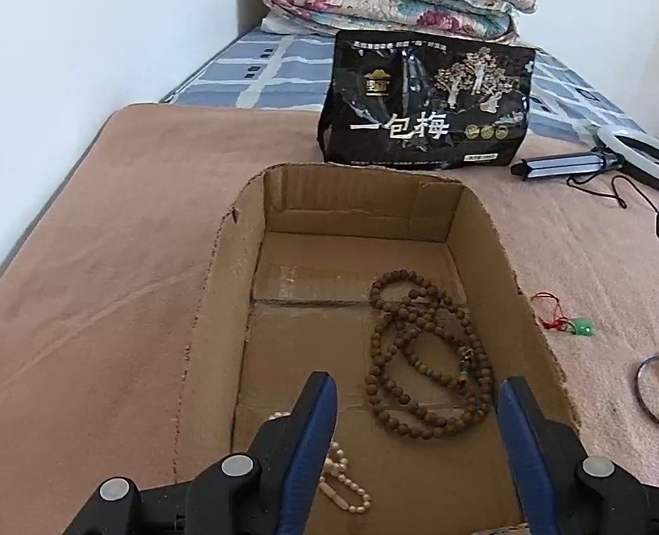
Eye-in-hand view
Q: Work out whether pixel (x=202, y=271) or pixel (x=532, y=324) is the more distant one.
A: Pixel (x=202, y=271)
Q: pixel (x=624, y=425) further than 38 centimetres from cam
Yes or no?
A: No
Q: What's the camera depth reading for pixel (x=232, y=148)?
A: 47.0 centimetres
Q: In this picture, how far from the camera is pixel (x=617, y=301)?
A: 31.3 centimetres
Q: Estimate how far pixel (x=512, y=116) lies from pixel (x=235, y=487) in the physical scene.
A: 48.2 centimetres
